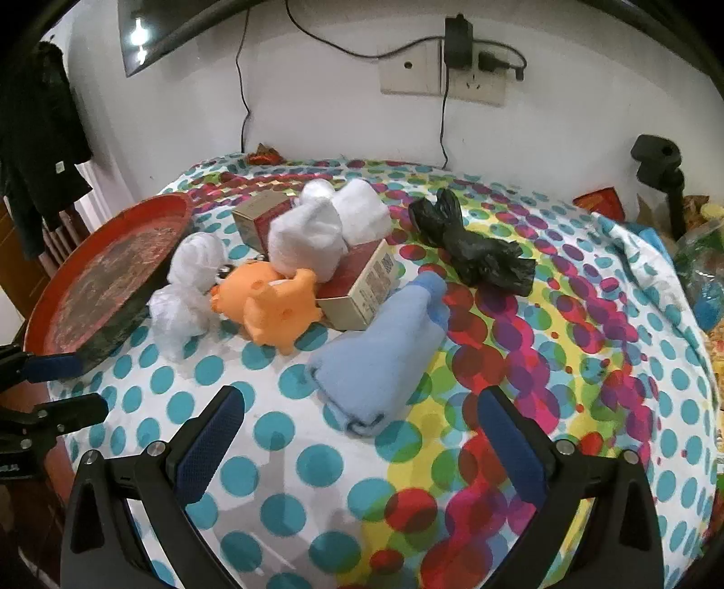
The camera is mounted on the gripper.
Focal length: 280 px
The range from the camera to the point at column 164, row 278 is 21.6 cm.
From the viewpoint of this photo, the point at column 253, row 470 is 12.5 cm away.
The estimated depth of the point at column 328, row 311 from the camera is 17.5 cm.
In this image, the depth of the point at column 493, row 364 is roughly 15.9 cm.
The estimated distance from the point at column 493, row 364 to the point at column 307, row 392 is 11.5 cm.
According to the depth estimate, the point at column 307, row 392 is 15.7 cm from the camera.
